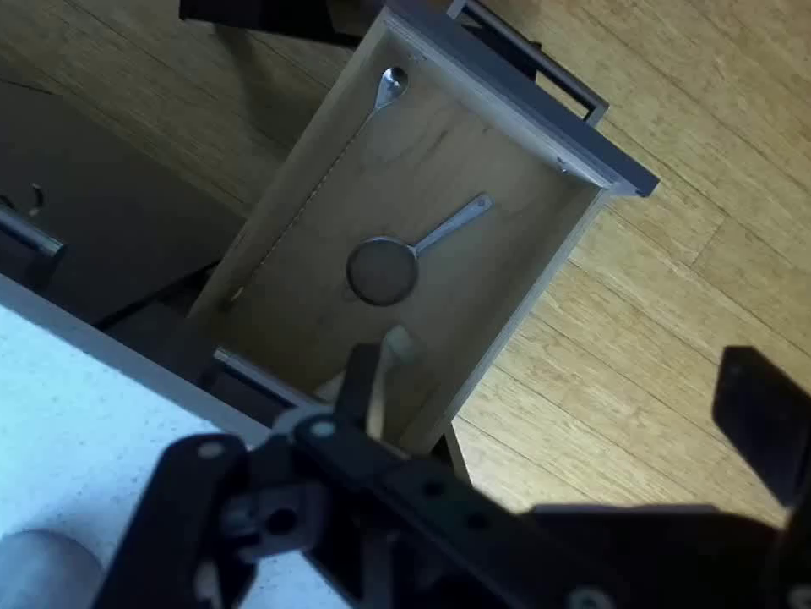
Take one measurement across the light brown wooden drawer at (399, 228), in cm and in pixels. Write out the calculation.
Physical size: about 27.8 cm
Edges: (294, 148), (518, 320)
Size in the image = sqrt((518 - 294)^2 + (320 - 148)^2) = 282 px
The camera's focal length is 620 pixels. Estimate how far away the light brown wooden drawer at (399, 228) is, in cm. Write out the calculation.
Distance = focal length * physical size / size in the image = 620 * 27.8 / 282 = 61.1 cm
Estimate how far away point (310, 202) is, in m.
0.67
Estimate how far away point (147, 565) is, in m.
0.08
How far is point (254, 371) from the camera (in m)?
0.45
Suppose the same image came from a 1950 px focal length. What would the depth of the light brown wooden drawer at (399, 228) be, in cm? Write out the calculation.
Distance = focal length * physical size / size in the image = 1950 * 27.8 / 282 = 192.2 cm
